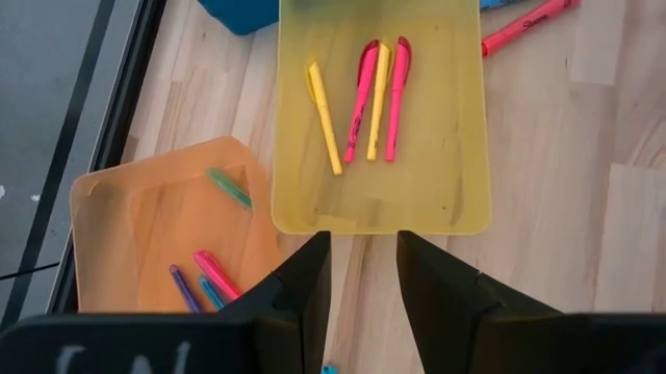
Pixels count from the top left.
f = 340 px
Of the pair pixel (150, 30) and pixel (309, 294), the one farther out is pixel (150, 30).
